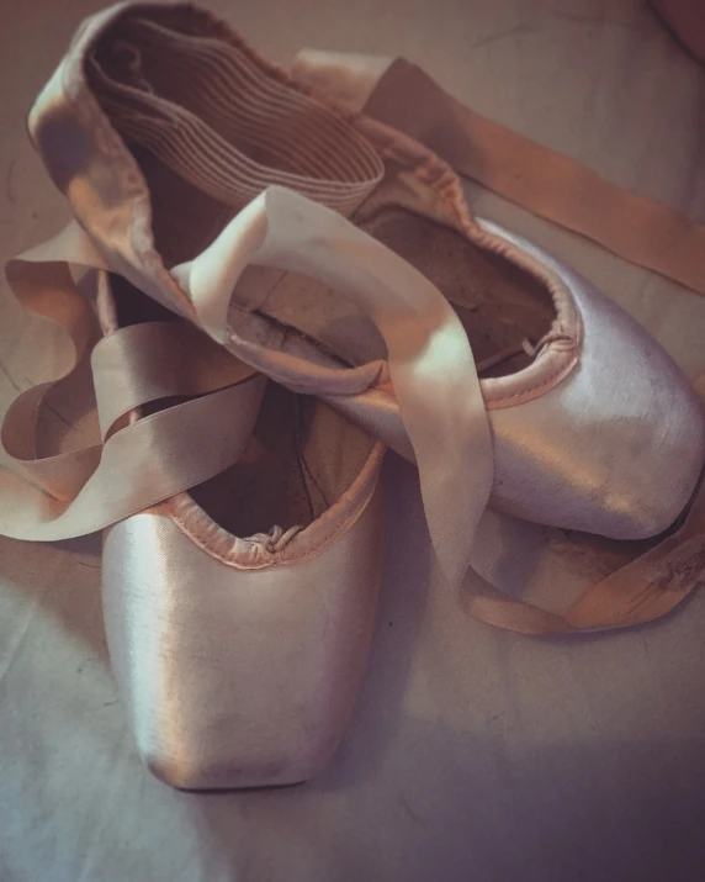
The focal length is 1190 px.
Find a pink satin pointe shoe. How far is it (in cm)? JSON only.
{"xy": [250, 598], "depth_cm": 32.4}
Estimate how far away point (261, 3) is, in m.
0.434
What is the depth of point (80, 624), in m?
0.367
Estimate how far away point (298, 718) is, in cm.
32.8
